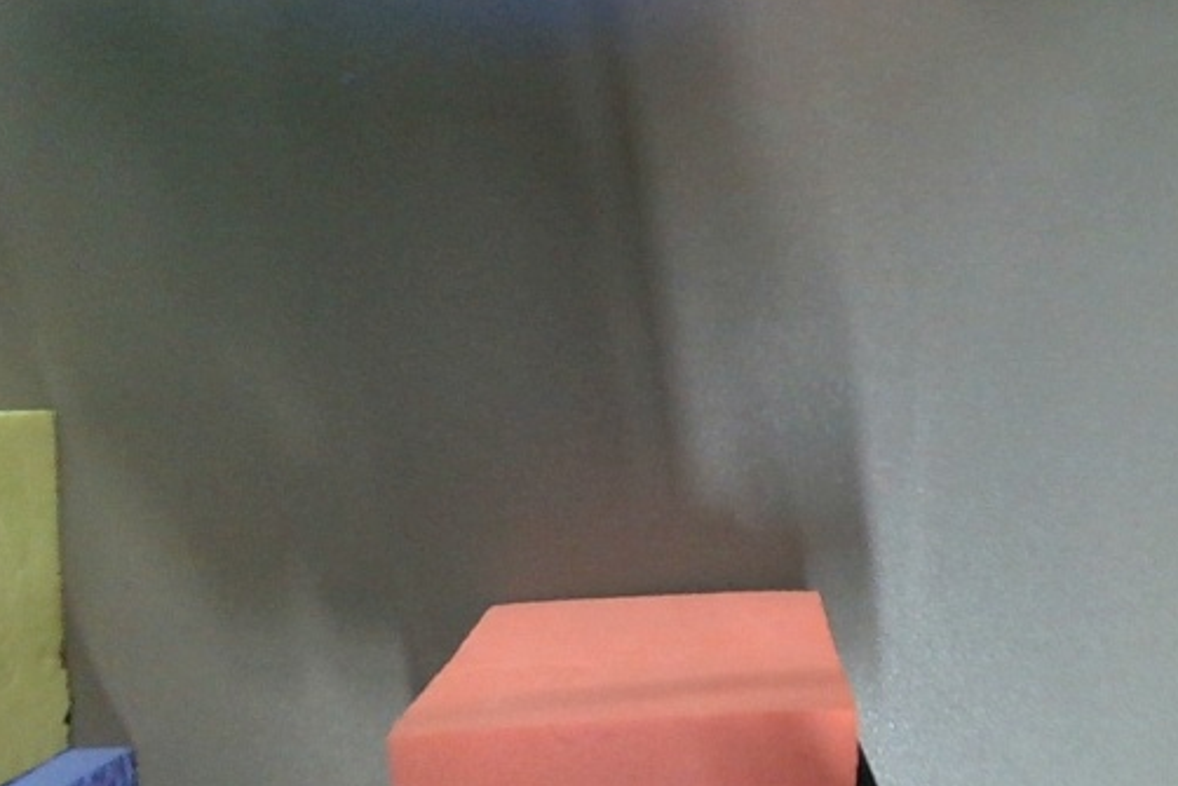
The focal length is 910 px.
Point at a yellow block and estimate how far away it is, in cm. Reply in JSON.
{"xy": [8, 583], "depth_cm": 15.6}
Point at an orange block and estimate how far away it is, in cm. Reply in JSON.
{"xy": [623, 773], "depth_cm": 11.1}
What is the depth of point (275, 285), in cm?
17.1
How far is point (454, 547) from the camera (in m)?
0.174
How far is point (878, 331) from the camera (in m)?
0.178
